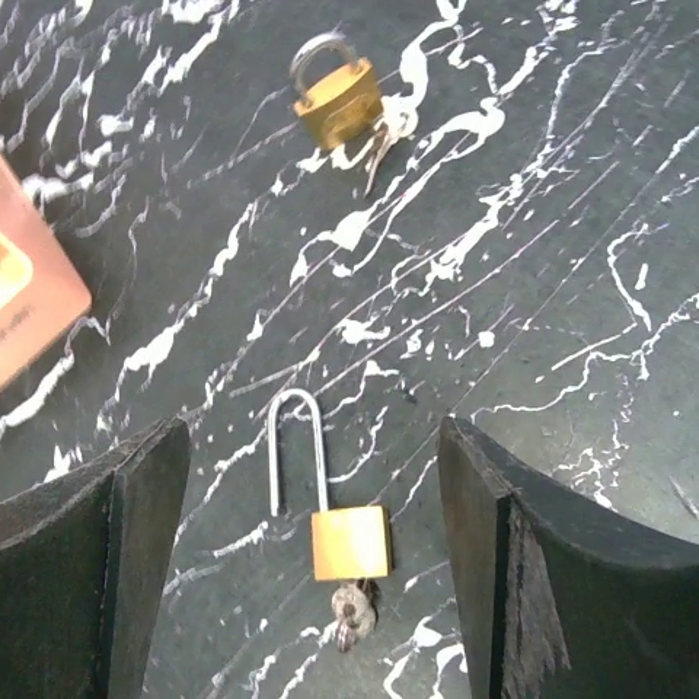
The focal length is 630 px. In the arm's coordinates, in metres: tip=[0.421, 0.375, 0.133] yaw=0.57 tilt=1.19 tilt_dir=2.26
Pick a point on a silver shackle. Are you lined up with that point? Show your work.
Silver shackle: pixel (289, 393)
Where the gripper would land if lowered vertically: (405, 479)
Gap right in the picture ≈ -0.048 m
Gap up in the picture ≈ 0.038 m
Picture right, in the arm's axes = (cos(yaw), sin(yaw)) = (cos(0.57), sin(0.57)) = (0.842, 0.540)
Picture up, in the arm's axes = (-sin(yaw), cos(yaw)) = (-0.540, 0.842)
Move = gap right · picture right + gap up · picture up = -0.048 · (0.842, 0.540) + 0.038 · (-0.540, 0.842) = (-0.061, 0.006) m
Target = tip + move = (0.421, 0.375) + (-0.061, 0.006) = (0.360, 0.381) m
Distance to move = √((-0.061)² + 0.006²) = 0.061 m
Lined up (within 0.02 m)? 0.061 ≥ 0.02, so no
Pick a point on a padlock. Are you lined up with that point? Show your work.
Padlock: pixel (340, 102)
Where the gripper would land if lowered vertically: (405, 479)
Gap right in the picture ≈ -0.015 m
Gap up in the picture ≈ 0.160 m
Picture right, in the arm's axes = (cos(yaw), sin(yaw)) = (cos(0.57), sin(0.57)) = (0.842, 0.540)
Picture up, in the arm's axes = (-sin(yaw), cos(yaw)) = (-0.540, 0.842)
Move = gap right · picture right + gap up · picture up = -0.015 · (0.842, 0.540) + 0.160 · (-0.540, 0.842) = (-0.099, 0.127) m
Target = tip + move = (0.421, 0.375) + (-0.099, 0.127) = (0.322, 0.502) m
Distance to move = √((-0.099)² + 0.127²) = 0.161 m
Lined up (within 0.02 m)? 0.161 ≥ 0.02, so no
